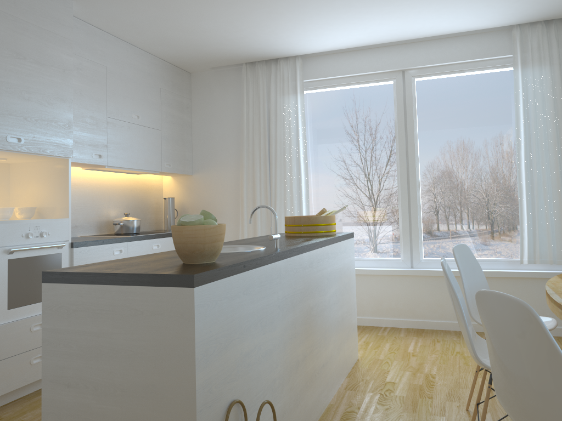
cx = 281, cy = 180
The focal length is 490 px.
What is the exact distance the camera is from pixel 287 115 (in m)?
4.97

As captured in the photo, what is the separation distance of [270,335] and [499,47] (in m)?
3.61

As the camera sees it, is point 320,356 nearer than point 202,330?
No

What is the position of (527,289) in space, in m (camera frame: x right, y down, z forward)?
(2.14, 0.95, 4.22)

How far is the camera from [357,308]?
15.5 ft

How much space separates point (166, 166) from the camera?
4.96m

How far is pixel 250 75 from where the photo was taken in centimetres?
517

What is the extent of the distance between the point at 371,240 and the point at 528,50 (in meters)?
2.22

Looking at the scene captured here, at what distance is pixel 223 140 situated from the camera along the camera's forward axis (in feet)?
17.4

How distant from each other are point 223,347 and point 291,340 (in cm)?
71

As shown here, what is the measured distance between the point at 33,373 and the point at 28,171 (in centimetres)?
141

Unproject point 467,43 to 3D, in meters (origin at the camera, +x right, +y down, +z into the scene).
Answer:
(1.72, -1.26, 4.48)

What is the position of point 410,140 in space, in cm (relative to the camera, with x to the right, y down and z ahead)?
(125, -38, 467)

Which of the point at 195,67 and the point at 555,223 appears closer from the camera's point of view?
the point at 555,223

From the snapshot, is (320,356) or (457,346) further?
(457,346)

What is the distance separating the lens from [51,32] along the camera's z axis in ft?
10.9

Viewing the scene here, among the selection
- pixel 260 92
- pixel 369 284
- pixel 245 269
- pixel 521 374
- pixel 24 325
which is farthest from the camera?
pixel 260 92

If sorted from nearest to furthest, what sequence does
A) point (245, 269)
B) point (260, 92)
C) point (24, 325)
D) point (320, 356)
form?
point (245, 269) → point (320, 356) → point (24, 325) → point (260, 92)

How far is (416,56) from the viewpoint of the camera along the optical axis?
463 centimetres

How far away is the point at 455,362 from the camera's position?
3.52m

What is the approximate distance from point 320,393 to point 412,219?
2357 mm

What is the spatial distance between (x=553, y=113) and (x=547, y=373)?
139 inches

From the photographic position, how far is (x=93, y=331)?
159 centimetres
